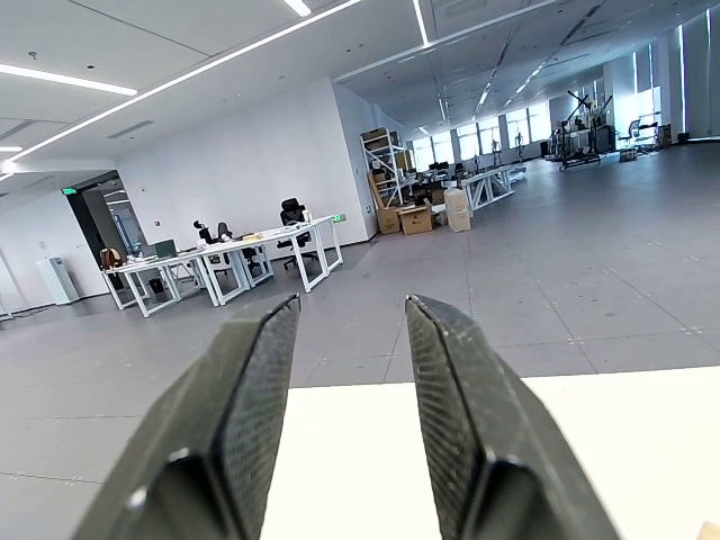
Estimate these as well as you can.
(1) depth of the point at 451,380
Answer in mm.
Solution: 62 mm
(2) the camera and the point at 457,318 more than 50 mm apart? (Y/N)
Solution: Y
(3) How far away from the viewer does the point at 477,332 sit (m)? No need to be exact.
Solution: 0.07 m
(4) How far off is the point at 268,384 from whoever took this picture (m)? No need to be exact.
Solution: 0.07 m
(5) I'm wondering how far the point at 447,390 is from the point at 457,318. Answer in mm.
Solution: 17 mm
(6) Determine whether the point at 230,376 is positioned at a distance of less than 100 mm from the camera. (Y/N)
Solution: Y
